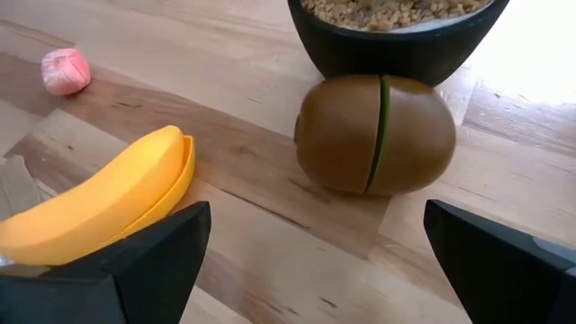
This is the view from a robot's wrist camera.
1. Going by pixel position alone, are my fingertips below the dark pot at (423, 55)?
yes
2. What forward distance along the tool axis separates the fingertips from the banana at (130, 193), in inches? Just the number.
0.8
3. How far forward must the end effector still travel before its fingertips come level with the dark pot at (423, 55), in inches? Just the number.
1.1
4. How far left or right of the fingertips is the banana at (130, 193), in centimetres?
left: 8.3
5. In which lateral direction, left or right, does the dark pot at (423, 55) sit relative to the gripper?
right
